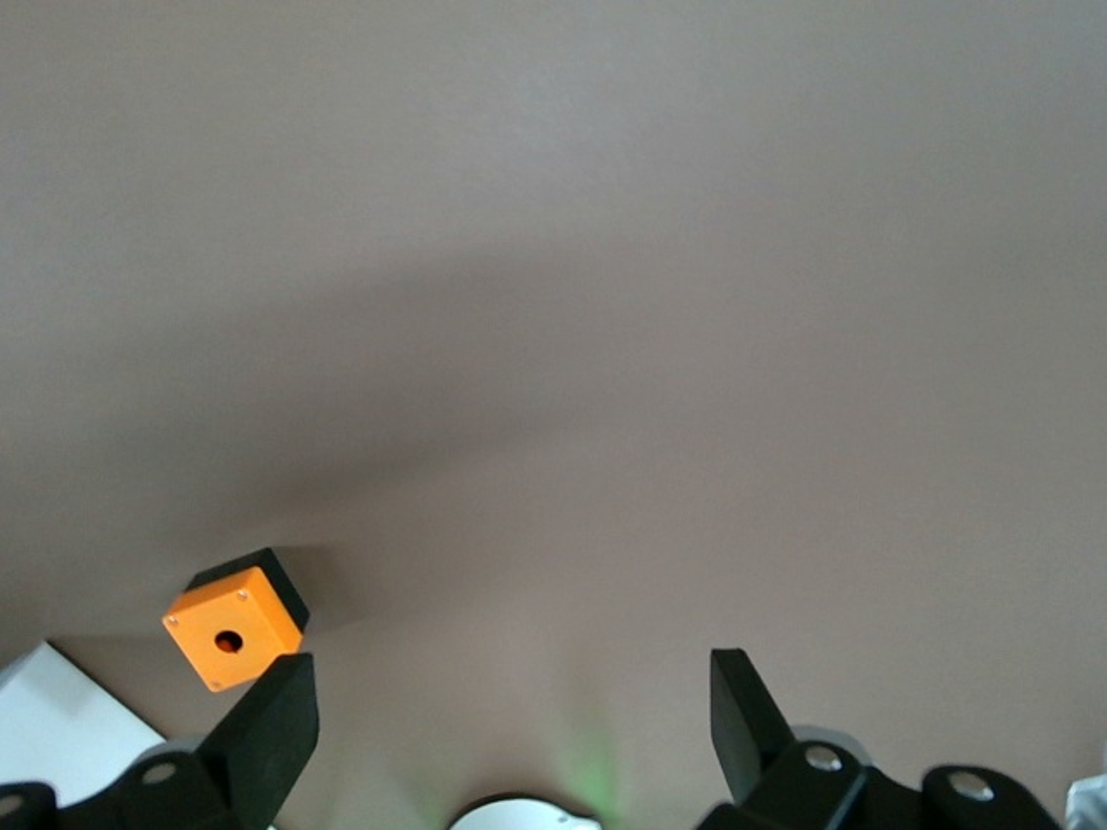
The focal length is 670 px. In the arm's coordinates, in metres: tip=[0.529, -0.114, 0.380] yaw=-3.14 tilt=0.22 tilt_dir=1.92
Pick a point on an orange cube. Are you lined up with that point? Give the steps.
Orange cube: at (236, 623)
Spot straight below the gripper: (501, 339)
Gap right in the picture ≈ -0.213 m
Gap up in the picture ≈ -0.204 m
Picture right, in the arm's axes = (cos(yaw), sin(yaw)) = (cos(-3.14), sin(-3.14)) = (-1.000, -0.002)
Picture up, in the arm's axes = (-sin(yaw), cos(yaw)) = (0.002, -1.000)
Move = gap right × picture right + gap up × picture up = -0.213 × (-1.000, -0.002) + (-0.204) × (0.002, -1.000) = (0.213, 0.204) m
New position = tip + move = (0.529, -0.114) + (0.213, 0.204) = (0.742, 0.090) m
Distance to move = √(0.213² + 0.204²) = 0.295 m
Lined up (within 0.02 m)? 0.295 ≥ 0.02, so no
